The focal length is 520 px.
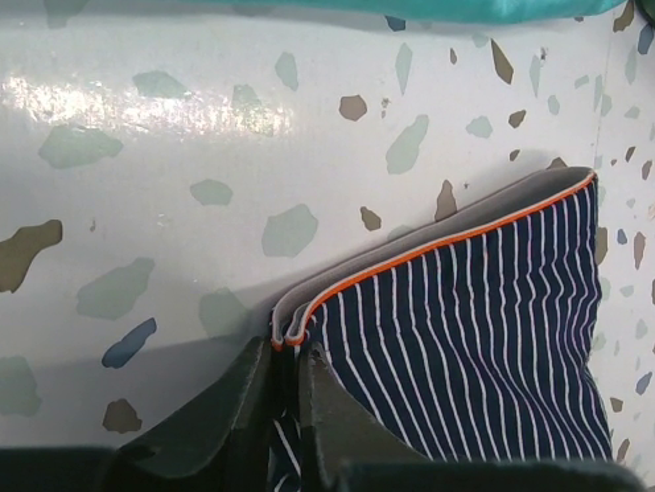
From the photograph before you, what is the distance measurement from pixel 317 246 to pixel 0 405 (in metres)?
0.092

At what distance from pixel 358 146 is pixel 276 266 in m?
0.046

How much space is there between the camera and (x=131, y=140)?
0.405 ft

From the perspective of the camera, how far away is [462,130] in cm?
18.7

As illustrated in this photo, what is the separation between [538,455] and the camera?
21.8 cm

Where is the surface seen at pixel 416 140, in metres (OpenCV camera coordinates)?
(0.030, -0.035, 0.175)

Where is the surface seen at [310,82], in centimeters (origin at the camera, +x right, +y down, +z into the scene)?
(-0.5, -4.7, 14.9)

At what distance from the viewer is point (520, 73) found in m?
0.201

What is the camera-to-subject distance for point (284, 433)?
149 millimetres

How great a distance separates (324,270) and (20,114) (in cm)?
9.1

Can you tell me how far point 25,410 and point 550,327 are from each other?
0.193 m

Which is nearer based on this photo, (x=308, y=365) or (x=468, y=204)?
(x=308, y=365)

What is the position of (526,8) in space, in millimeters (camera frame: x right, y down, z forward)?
(63, -75, 167)

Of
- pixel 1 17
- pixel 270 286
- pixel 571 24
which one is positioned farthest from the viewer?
pixel 571 24

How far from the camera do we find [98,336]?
0.125 meters

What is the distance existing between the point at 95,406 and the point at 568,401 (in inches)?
7.92

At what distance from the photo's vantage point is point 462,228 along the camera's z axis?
18.6 centimetres

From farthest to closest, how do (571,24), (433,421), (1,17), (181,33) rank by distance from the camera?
(571,24)
(433,421)
(181,33)
(1,17)

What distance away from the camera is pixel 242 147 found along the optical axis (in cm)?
14.0

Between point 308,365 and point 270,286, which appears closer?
point 308,365

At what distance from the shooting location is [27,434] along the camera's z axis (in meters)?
0.118

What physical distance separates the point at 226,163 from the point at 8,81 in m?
0.052

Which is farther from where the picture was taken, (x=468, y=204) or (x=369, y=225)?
(x=468, y=204)
